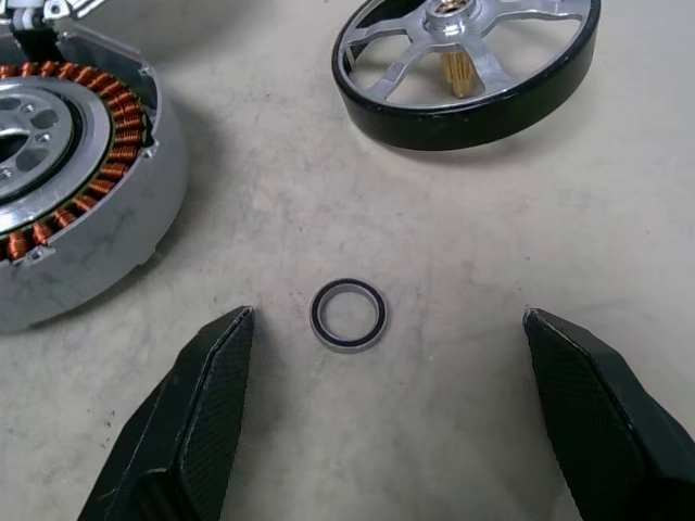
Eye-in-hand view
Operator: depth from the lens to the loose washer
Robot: About 11.0 centimetres
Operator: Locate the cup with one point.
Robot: I can't tell, because I don't see any cup.
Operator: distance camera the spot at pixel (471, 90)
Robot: About 13.9 centimetres
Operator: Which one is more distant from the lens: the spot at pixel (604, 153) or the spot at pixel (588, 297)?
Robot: The spot at pixel (604, 153)
